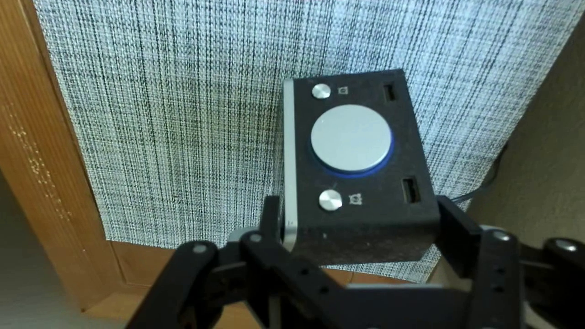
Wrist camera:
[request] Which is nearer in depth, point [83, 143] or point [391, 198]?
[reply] point [391, 198]
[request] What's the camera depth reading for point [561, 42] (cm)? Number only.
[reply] 20.9
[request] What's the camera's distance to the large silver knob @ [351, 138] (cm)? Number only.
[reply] 15.6
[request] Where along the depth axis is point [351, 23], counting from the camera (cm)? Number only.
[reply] 21.0
